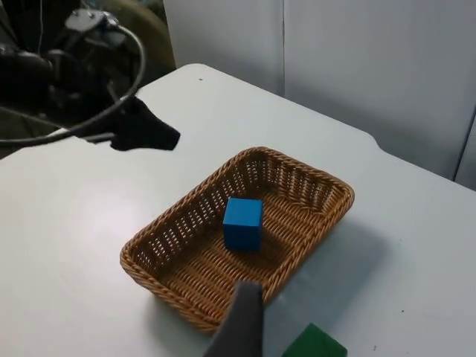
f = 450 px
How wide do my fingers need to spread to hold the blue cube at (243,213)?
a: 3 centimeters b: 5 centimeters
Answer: b
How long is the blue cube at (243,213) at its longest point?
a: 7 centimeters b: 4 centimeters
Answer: a
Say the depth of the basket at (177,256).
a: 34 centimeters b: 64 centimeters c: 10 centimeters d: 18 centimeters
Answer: b
